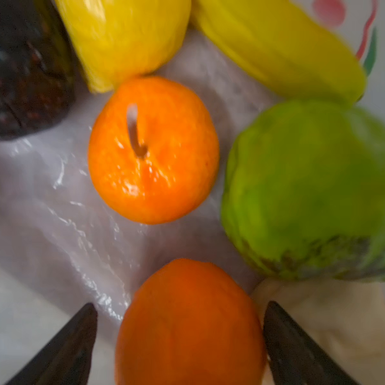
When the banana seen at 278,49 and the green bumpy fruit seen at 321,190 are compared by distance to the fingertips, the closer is the green bumpy fruit.
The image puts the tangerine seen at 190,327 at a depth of 3 in.
